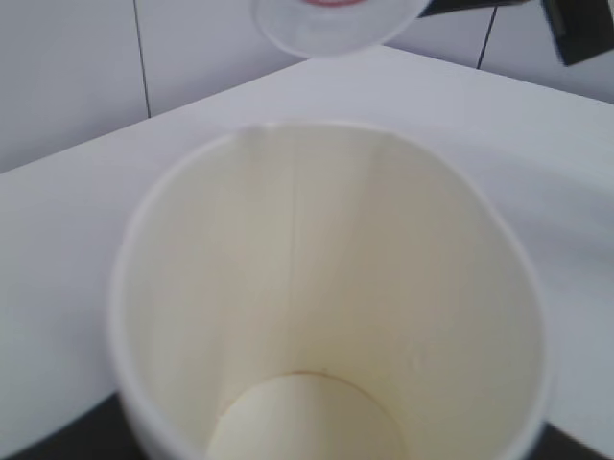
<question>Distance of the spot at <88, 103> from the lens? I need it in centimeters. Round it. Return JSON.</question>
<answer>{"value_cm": 39}</answer>
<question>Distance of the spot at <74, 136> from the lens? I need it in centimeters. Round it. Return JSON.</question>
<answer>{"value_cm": 39}</answer>
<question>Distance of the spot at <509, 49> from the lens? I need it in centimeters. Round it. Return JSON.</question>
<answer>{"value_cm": 61}</answer>
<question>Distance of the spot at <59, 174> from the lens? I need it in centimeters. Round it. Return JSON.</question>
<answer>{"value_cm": 34}</answer>
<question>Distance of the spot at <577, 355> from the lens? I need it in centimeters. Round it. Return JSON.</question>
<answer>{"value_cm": 24}</answer>
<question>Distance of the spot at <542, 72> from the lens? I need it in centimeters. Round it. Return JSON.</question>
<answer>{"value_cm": 60}</answer>
